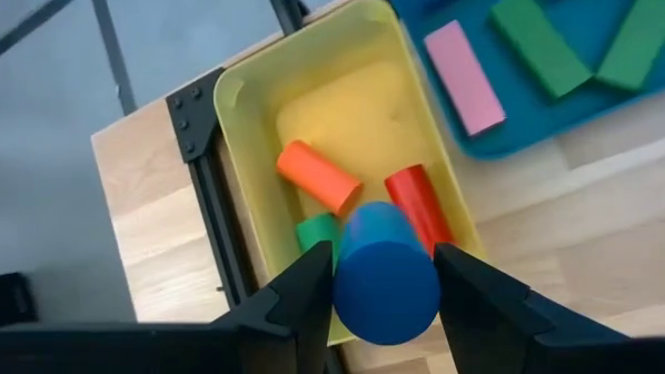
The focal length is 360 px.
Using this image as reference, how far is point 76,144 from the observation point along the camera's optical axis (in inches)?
60.09

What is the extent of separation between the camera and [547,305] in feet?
0.214

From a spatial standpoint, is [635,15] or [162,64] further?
[162,64]

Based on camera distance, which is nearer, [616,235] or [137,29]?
[616,235]

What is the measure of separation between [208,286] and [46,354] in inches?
11.78

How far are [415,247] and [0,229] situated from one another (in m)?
2.239

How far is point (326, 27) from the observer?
0.224 metres

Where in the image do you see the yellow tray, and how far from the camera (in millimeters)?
(240, 109), 262 millimeters

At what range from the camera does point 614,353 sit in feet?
0.133

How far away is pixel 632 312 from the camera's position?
214mm

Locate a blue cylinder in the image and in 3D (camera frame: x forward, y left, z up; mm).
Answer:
(385, 278), at (85, -13, -22)

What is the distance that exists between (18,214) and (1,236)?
0.156 m

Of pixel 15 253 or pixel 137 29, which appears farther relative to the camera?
pixel 15 253

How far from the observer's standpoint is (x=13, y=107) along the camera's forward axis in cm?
168.8

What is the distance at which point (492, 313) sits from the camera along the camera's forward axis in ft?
0.223

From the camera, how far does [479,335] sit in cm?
7.3

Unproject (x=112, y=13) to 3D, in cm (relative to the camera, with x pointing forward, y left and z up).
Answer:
(147.9, 88.7, 69.8)

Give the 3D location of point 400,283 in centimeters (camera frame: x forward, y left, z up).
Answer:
(8.5, -1.6, -2.3)

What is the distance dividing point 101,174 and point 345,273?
1.199ft
